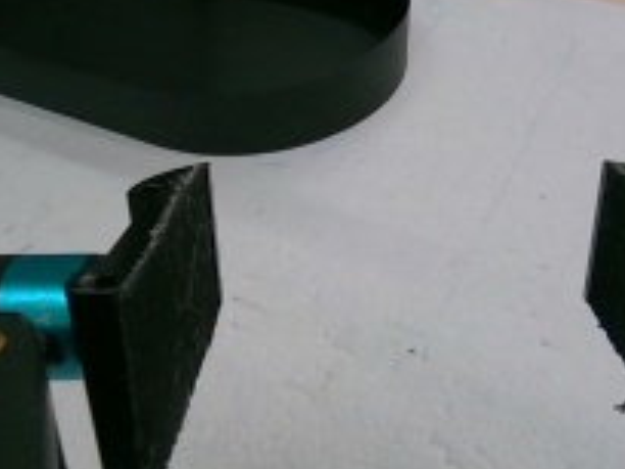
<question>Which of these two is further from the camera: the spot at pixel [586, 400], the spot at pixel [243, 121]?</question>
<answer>The spot at pixel [243, 121]</answer>
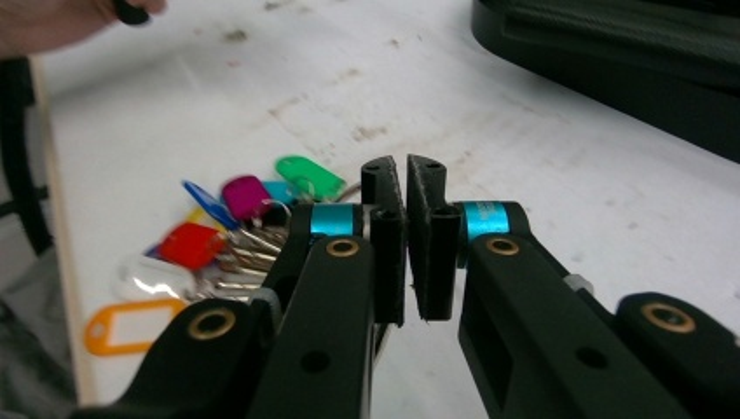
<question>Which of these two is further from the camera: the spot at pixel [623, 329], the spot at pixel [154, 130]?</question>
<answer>The spot at pixel [154, 130]</answer>
